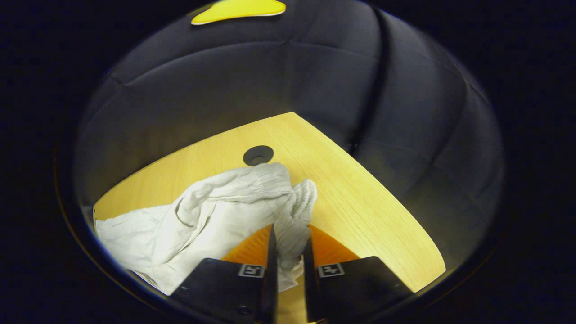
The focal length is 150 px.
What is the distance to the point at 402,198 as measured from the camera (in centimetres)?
37.0

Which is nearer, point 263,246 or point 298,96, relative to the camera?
point 263,246

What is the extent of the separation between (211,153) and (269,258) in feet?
0.757

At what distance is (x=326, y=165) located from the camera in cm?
20.0

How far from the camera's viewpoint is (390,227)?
0.125m

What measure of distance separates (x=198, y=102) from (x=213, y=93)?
3.6cm

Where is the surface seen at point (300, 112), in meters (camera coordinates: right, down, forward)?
(0.029, -0.149, 0.333)

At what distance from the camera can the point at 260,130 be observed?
27.8cm

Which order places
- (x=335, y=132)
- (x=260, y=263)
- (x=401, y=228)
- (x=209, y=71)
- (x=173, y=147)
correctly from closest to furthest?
1. (x=260, y=263)
2. (x=401, y=228)
3. (x=209, y=71)
4. (x=173, y=147)
5. (x=335, y=132)

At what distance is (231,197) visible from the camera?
15.6cm

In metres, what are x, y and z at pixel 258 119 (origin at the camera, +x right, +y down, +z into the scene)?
(-0.068, -0.120, 0.307)

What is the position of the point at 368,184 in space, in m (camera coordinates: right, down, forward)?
(0.107, 0.028, 0.172)

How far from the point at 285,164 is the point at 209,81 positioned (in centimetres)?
22.1

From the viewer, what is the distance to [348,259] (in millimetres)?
71

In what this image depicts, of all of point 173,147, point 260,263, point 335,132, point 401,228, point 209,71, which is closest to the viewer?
point 260,263

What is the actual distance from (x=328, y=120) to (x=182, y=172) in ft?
1.211

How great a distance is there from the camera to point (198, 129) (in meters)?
0.255

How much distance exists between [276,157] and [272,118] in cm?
13.9

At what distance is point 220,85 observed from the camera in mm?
206

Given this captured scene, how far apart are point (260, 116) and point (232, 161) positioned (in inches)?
5.75

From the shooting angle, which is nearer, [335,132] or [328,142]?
[328,142]

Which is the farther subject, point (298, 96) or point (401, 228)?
point (298, 96)

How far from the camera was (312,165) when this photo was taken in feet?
0.663
